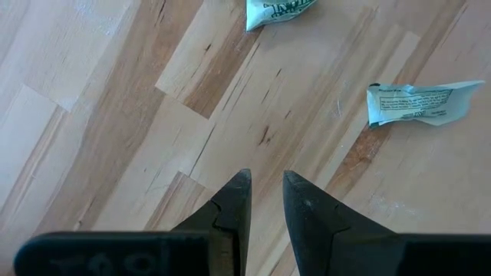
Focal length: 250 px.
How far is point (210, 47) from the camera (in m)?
0.165
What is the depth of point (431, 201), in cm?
15.6
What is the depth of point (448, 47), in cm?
15.2
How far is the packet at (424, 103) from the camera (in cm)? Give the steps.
Real size ≈ 6.1 cm
Edges: (367, 105), (470, 102)
Size in the image = √((470 - 367)² + (105 - 102)²) = 103 px
Distance from the camera = focal length × real size / size in the image = 250 × 6.1 / 103 = 14.8 cm
